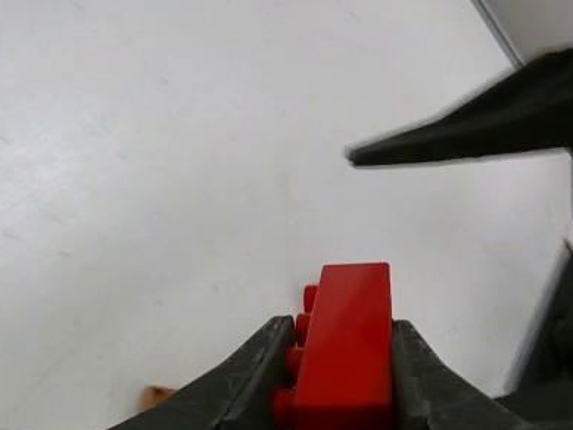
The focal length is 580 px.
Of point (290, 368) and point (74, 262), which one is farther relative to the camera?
point (74, 262)

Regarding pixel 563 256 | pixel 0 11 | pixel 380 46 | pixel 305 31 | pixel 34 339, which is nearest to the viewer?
pixel 34 339

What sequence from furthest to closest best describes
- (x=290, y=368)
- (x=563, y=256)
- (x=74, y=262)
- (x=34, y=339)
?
(x=563, y=256) > (x=74, y=262) > (x=34, y=339) > (x=290, y=368)

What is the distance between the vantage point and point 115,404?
0.297m

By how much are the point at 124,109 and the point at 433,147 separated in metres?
0.241

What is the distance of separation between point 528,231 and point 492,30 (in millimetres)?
224

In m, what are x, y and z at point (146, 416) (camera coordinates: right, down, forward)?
(-0.021, 0.030, 0.086)

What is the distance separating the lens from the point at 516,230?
530mm

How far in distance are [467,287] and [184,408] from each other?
1.371 feet

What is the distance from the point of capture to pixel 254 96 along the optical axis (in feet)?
1.324

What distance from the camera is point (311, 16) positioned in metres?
0.457

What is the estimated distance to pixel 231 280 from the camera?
353 millimetres

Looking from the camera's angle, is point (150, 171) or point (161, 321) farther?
point (150, 171)

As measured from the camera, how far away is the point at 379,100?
47.3 cm

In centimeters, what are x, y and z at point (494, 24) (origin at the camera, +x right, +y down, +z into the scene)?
(22.3, -20.5, 61.5)

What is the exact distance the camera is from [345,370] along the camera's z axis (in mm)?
115

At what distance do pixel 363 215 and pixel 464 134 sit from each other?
28.3cm

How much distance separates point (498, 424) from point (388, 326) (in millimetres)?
57

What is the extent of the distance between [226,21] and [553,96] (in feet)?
1.014

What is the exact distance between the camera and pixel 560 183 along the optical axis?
600mm

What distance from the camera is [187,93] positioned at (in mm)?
376

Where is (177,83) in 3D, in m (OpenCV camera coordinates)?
(-0.066, -0.080, 0.374)

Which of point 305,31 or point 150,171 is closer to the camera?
point 150,171
